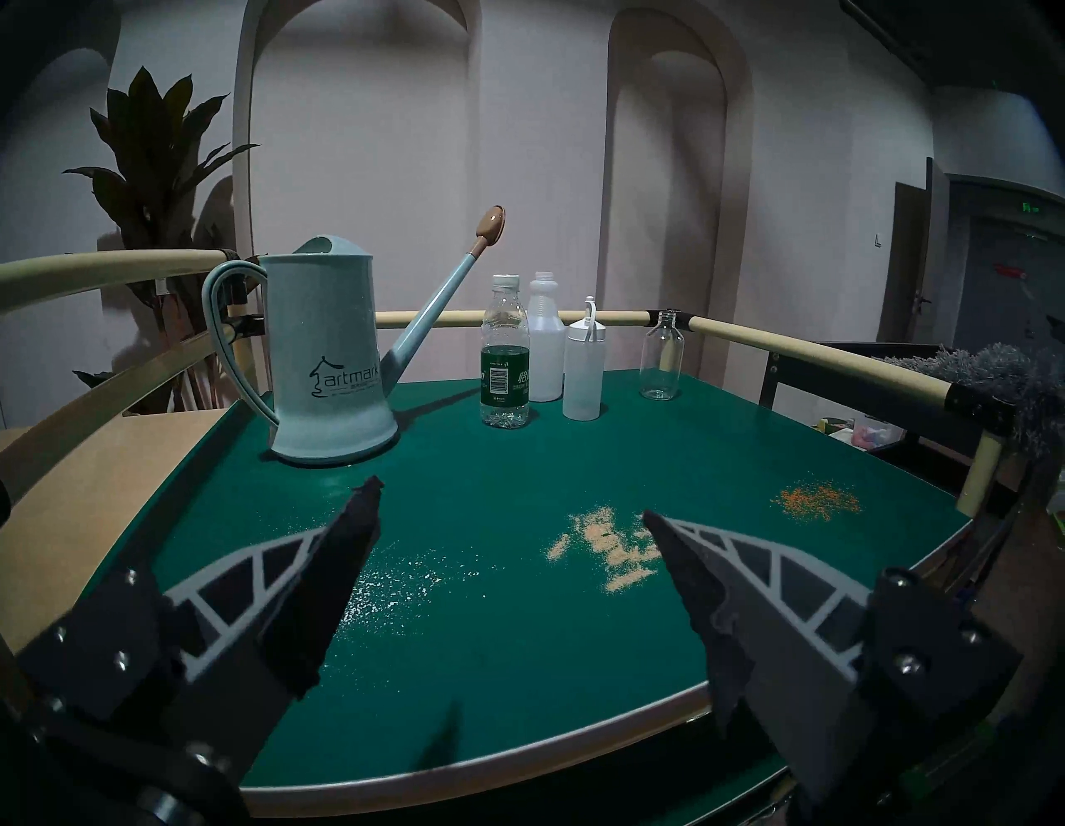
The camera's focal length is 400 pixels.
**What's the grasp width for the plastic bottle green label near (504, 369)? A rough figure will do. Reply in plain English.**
The real-world width of the plastic bottle green label near (504, 369) is close to 6 centimeters.

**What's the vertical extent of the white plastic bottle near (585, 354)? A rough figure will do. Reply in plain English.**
The white plastic bottle near (585, 354) rises 13 centimeters from the table.

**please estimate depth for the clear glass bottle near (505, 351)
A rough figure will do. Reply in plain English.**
The z-distance from the camera to the clear glass bottle near (505, 351) is 48 centimeters.

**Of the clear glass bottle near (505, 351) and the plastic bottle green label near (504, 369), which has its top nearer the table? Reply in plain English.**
Of the clear glass bottle near (505, 351) and the plastic bottle green label near (504, 369), the plastic bottle green label is less tall.

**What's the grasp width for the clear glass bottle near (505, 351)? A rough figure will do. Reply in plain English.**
In reality, the clear glass bottle near (505, 351) is 6 centimeters wide.

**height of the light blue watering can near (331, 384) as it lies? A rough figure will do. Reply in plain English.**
The light blue watering can near (331, 384) rises 21 centimeters from the table.

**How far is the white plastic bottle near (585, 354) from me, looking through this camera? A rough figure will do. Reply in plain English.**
The camera is separated from the white plastic bottle near (585, 354) by 52 centimeters.

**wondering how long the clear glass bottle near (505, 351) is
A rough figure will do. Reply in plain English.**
The estimated length of the clear glass bottle near (505, 351) is 18 centimeters.

